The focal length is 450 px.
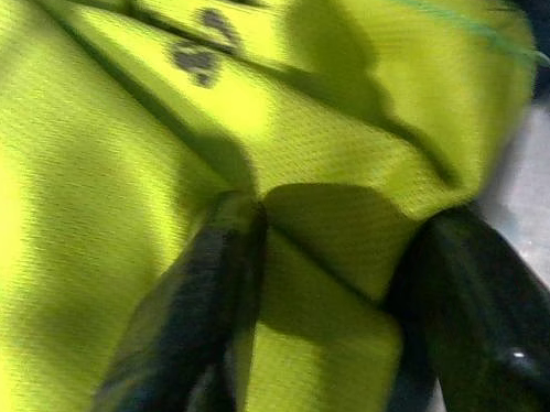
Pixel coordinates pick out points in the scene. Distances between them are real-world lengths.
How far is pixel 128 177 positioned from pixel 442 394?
2.98 inches

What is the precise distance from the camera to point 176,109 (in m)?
0.10

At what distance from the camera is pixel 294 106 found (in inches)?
3.61

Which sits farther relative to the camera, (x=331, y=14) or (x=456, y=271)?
(x=331, y=14)

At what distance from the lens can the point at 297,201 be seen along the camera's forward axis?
94 millimetres

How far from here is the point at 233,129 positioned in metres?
0.10

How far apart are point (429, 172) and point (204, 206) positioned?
0.152ft

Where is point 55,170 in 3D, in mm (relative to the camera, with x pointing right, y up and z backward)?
(-47, 8, -99)

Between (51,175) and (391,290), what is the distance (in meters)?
0.07

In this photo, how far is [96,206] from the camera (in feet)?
0.32

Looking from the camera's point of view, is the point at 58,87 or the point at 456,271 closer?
the point at 456,271

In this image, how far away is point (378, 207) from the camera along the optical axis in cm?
8.4

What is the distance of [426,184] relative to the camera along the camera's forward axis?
0.08 meters

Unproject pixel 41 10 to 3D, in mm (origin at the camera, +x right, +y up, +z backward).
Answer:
(-58, 49, -112)

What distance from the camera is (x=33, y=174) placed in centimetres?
9.8

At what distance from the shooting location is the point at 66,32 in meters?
0.11

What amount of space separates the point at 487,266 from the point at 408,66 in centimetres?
4.4

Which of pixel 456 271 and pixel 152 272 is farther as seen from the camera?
pixel 152 272

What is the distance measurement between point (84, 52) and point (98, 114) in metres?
0.02

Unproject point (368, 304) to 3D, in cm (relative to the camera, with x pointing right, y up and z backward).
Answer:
(1.9, -2.0, -9.0)
